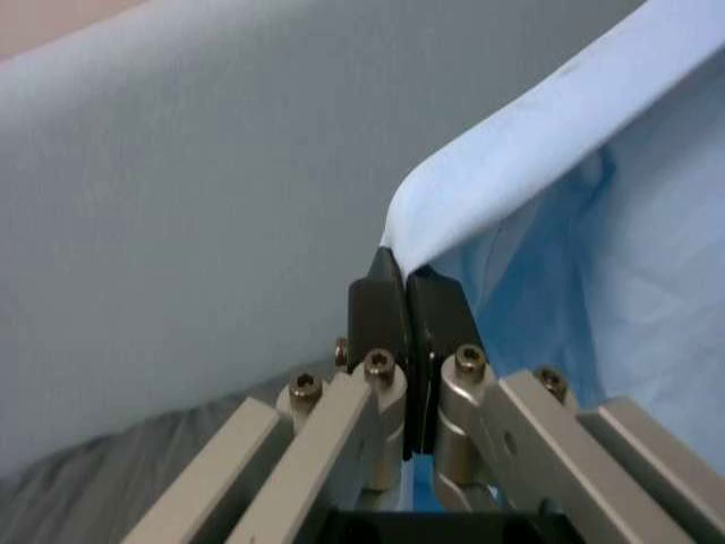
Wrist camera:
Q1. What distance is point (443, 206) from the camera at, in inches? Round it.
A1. About 5 inches

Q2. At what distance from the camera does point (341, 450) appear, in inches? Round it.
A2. About 3 inches

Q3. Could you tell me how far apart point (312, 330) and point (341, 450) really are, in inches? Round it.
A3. About 19 inches

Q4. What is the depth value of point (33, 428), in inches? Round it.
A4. About 21 inches

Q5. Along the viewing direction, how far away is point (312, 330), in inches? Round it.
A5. About 21 inches

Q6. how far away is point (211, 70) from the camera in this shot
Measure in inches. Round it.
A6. About 15 inches

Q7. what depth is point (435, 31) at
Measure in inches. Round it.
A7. About 16 inches

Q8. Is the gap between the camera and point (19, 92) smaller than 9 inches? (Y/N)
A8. N

